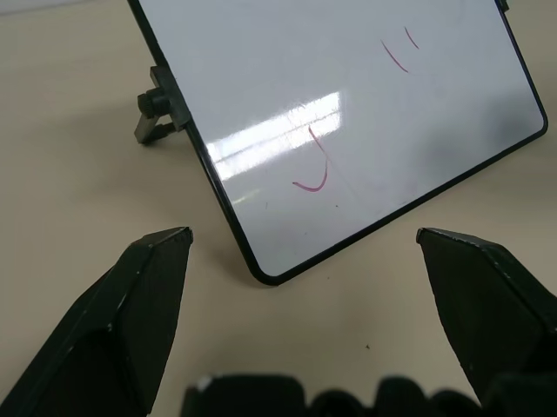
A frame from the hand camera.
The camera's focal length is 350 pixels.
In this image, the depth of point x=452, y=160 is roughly 23.7 centimeters.
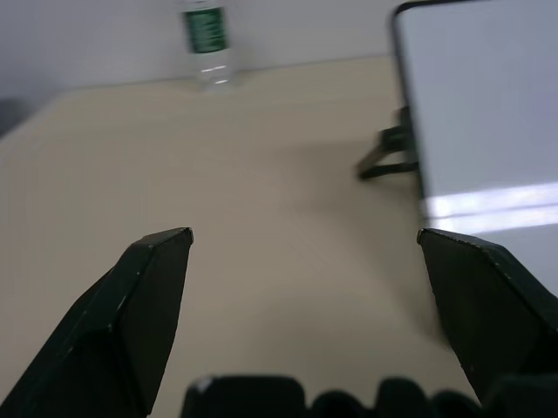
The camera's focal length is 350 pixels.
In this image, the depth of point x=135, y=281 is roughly 6.6 centimeters.
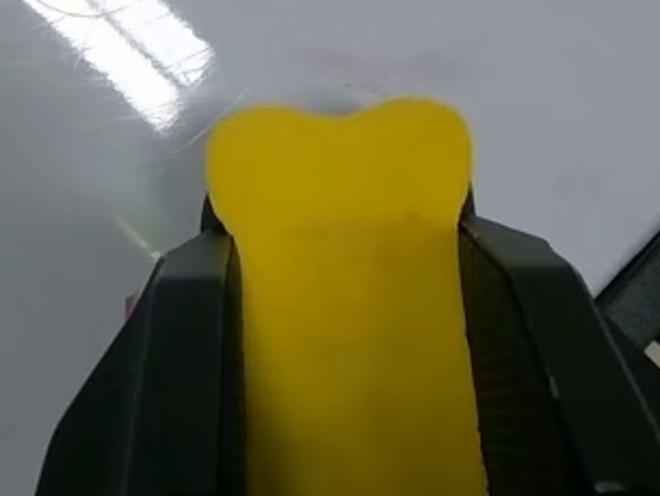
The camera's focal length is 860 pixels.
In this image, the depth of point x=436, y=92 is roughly 12.2 centimeters.
